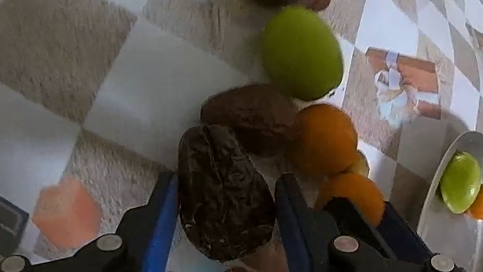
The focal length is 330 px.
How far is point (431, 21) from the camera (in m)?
0.267
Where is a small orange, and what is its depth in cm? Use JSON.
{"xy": [350, 184], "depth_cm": 14.7}
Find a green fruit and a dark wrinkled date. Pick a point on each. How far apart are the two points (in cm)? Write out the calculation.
Green fruit: pixel (302, 57), depth ≈ 15.6 cm
Dark wrinkled date: pixel (224, 199), depth ≈ 11.3 cm
Gap in the image plane ≈ 6.7 cm
Depth gap = 15.6 - 11.3 = 4.3 cm
Straight-line distance = sqrt(gap in the image plane^2 + depth gap^2) = sqrt(6.7^2 + 4.3^2) = 8.0 cm
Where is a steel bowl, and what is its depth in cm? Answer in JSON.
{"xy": [477, 245], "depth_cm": 25.1}
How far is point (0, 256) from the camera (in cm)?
10.4
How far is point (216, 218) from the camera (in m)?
0.110
